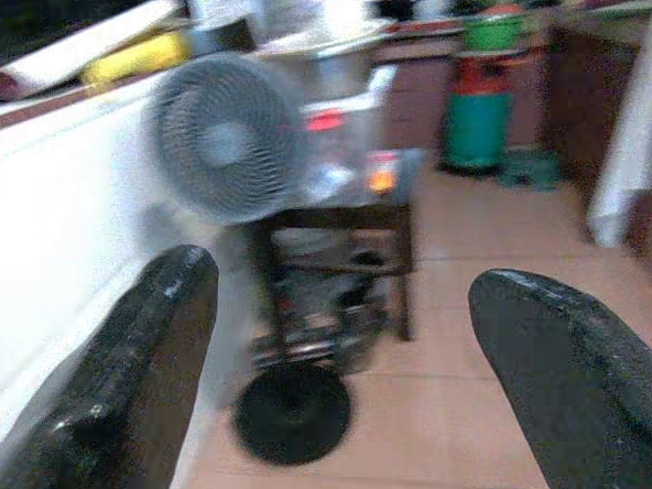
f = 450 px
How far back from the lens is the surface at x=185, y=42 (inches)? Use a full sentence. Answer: From the lens, the surface at x=185, y=42 is about 36.4in away.
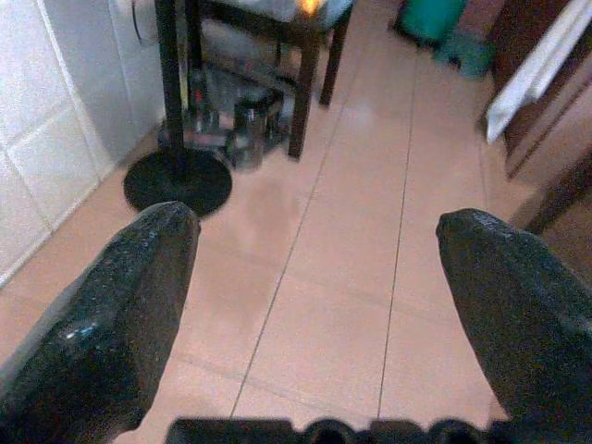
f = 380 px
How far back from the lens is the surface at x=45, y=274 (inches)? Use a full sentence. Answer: From the lens, the surface at x=45, y=274 is about 32.3in away.
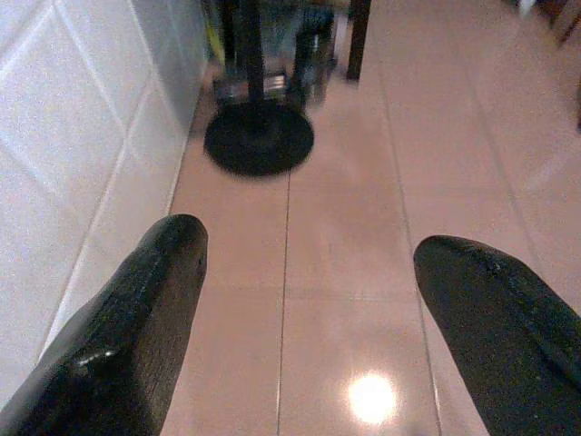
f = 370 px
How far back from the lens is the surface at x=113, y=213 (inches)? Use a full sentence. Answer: From the lens, the surface at x=113, y=213 is about 22.4in away.
